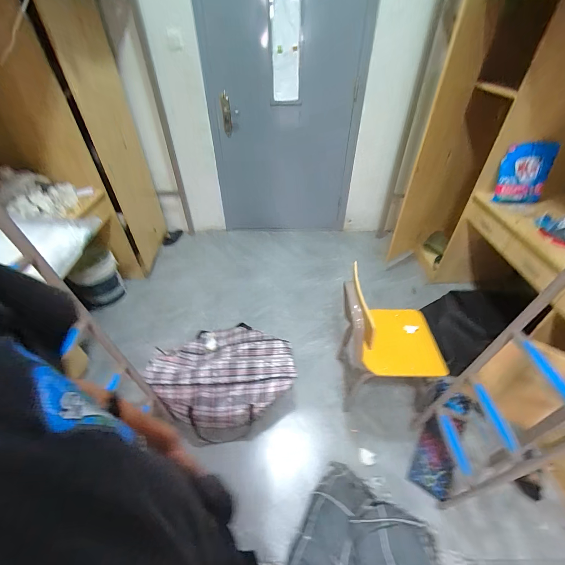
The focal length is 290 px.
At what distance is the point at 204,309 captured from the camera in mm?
2086

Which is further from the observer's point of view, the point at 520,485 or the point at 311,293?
the point at 311,293

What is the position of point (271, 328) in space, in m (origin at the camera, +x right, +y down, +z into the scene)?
(-0.077, 0.313, 1.936)

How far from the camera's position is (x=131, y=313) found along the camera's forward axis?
75.10 inches

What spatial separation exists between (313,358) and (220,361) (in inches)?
23.53

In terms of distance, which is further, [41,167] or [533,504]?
[41,167]

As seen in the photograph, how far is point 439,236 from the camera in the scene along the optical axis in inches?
99.18

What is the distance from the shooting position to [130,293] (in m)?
2.117

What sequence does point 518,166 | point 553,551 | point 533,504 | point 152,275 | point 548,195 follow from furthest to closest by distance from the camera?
1. point 152,275
2. point 548,195
3. point 518,166
4. point 533,504
5. point 553,551

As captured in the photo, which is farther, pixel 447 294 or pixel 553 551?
pixel 447 294

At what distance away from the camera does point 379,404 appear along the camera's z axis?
1485 mm

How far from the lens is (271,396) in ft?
4.545

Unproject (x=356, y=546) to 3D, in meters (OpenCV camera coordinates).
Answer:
(0.252, 0.902, 0.980)

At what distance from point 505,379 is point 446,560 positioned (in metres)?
0.746

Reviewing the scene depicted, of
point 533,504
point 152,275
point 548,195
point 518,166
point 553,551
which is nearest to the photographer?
point 553,551

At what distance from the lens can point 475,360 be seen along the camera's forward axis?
1.071 m

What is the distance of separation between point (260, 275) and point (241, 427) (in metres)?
1.209

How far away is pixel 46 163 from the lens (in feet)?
5.257

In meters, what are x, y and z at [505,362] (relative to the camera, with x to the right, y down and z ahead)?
(0.990, 0.355, 1.276)

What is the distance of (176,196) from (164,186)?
0.453ft

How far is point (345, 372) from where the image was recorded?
163.7 centimetres

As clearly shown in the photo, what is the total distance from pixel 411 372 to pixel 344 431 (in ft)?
1.526

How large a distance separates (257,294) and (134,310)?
0.843 meters
